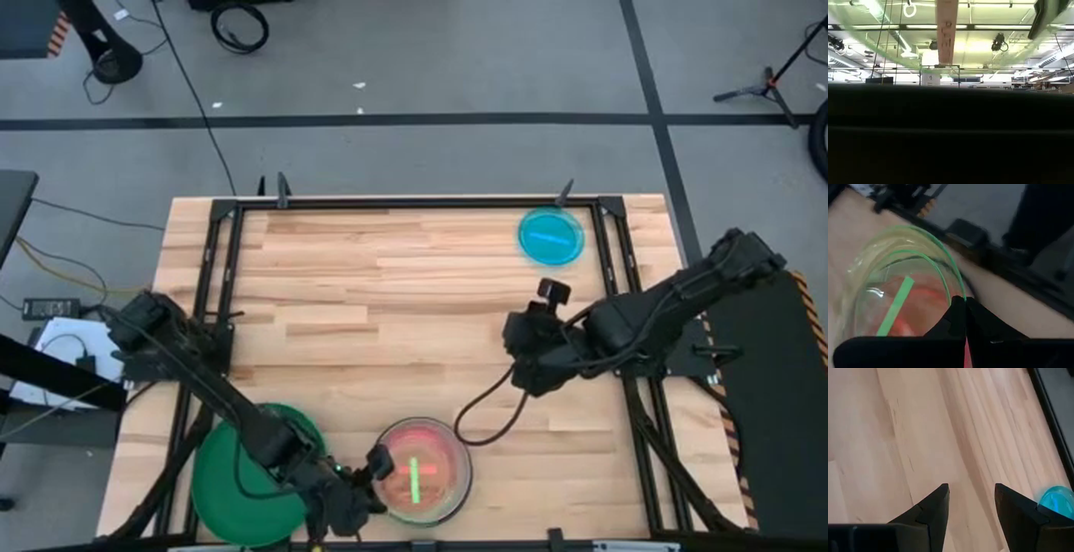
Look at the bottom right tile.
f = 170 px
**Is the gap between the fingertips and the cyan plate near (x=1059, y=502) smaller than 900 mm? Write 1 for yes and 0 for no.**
1

